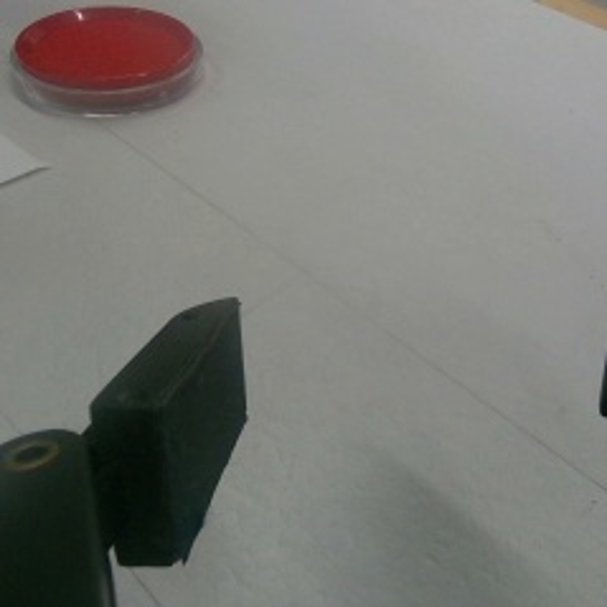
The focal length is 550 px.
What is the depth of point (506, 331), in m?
0.175
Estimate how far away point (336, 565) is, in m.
0.123
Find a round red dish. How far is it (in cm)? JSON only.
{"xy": [105, 57], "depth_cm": 23.8}
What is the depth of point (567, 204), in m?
0.225
